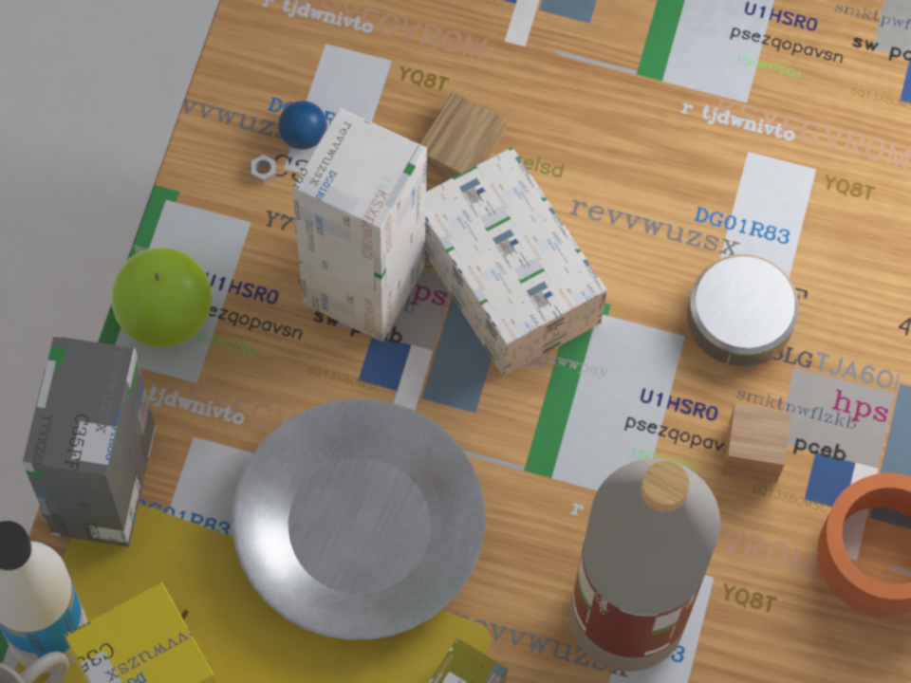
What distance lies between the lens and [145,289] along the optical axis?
6.528 feet

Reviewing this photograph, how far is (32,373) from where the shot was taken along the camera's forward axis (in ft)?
9.407

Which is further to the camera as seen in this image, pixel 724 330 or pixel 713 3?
pixel 713 3

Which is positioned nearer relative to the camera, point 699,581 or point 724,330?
point 699,581

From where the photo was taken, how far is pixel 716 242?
6.858 ft

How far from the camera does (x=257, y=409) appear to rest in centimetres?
203.0

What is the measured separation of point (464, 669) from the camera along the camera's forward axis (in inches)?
75.35

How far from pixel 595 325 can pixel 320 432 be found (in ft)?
0.774

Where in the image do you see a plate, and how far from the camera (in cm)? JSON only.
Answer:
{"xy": [359, 519], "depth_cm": 199.3}

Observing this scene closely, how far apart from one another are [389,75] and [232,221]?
0.182 meters

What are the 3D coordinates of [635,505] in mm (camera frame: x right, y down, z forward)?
(118, 107, 1711)

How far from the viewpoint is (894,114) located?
213.6cm

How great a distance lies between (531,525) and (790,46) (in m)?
0.470

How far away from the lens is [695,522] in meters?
1.722

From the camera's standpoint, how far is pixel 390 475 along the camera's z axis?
2006mm

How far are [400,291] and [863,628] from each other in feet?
1.437

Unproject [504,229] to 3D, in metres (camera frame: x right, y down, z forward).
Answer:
(0.038, -0.087, 2.016)

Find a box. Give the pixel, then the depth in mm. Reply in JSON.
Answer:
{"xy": [361, 223], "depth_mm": 1860}
